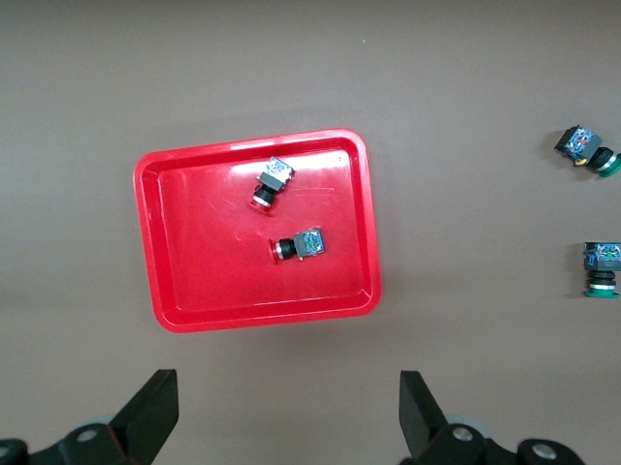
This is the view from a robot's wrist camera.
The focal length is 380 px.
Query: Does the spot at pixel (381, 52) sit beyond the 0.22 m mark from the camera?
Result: yep
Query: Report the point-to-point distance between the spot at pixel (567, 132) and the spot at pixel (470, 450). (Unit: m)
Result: 0.557 m
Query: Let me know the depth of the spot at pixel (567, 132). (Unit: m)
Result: 0.515 m
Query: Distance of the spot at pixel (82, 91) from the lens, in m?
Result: 0.545 m
